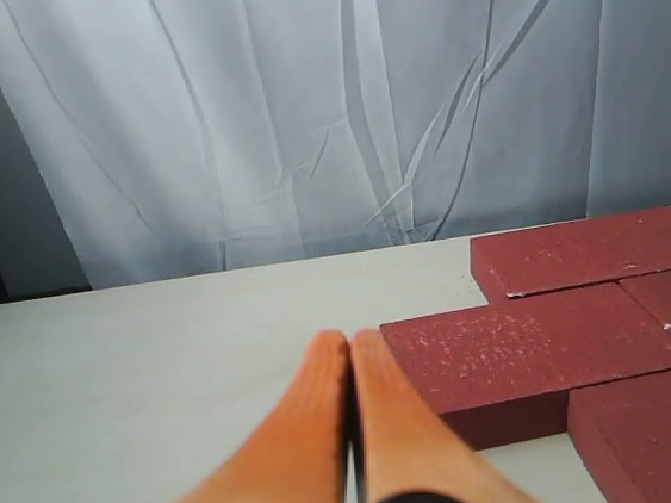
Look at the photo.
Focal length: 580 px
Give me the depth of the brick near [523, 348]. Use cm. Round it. 51 centimeters.
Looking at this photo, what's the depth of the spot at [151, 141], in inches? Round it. 29 inches.
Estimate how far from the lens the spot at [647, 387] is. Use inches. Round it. 18 inches.
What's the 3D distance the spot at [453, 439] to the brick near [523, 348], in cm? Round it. 46 centimeters.
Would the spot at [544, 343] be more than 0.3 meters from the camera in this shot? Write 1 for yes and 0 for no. 1
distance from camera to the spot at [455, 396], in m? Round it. 0.48 meters.
